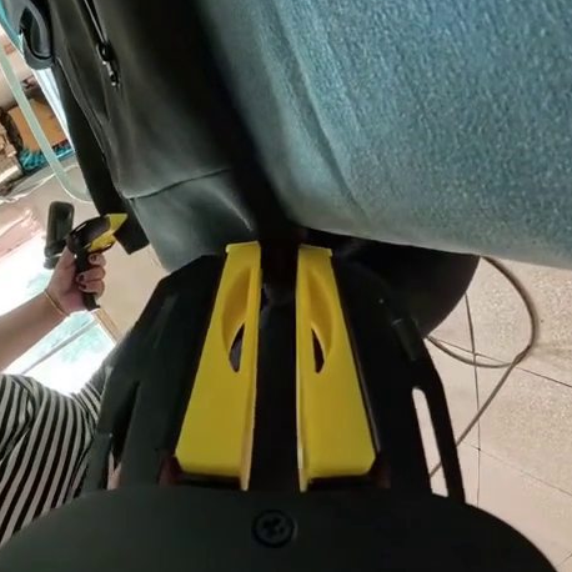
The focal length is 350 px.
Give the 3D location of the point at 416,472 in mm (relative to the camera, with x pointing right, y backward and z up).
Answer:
(25, -60, -36)

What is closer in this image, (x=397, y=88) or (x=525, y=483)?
(x=397, y=88)

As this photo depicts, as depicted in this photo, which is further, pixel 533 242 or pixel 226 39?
pixel 226 39

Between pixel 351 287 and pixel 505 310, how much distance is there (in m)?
0.728

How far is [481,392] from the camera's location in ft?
2.930

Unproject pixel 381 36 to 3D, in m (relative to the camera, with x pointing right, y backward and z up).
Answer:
(0.021, -0.062, 0.053)

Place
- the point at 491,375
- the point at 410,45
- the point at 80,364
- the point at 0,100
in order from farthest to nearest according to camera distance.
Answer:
the point at 80,364, the point at 0,100, the point at 491,375, the point at 410,45

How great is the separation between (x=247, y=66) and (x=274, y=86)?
0.014 metres

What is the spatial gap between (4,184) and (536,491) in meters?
3.188

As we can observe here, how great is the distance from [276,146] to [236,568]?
115 mm

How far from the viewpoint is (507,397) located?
0.812 m

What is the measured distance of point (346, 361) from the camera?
0.264 feet

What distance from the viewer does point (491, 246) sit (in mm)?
82

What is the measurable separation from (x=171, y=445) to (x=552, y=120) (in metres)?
0.093

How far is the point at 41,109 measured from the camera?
1709mm

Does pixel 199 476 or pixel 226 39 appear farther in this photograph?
pixel 226 39

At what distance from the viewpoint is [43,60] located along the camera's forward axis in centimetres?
37.7

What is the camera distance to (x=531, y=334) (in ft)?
2.103

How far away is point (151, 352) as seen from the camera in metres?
0.080

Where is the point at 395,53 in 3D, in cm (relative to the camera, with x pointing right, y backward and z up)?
(2.4, -6.2, 4.9)

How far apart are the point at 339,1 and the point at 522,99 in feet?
0.152

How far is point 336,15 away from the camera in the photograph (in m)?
0.066

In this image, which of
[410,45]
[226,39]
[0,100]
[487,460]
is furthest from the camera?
[0,100]
